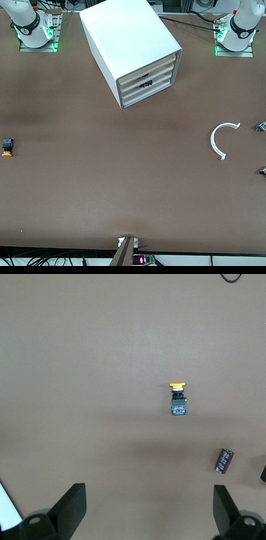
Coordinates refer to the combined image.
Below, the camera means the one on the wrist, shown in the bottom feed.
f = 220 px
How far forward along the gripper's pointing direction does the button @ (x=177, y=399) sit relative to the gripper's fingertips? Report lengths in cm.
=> 38.7
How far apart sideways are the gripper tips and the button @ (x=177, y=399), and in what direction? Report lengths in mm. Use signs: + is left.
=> -44
